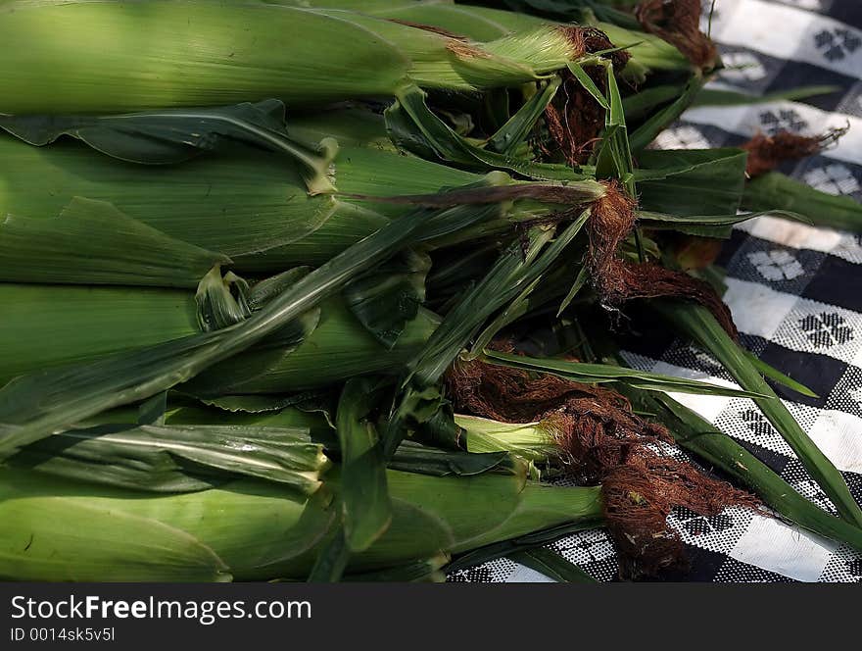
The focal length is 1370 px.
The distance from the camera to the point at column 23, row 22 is 58 centimeters.
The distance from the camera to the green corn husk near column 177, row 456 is 56 centimeters.
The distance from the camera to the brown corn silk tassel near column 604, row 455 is 64 centimeters.
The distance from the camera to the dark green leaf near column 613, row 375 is 64 centimeters.
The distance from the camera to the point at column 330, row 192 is 59 centimeters.
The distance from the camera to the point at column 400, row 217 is 60 centimeters.
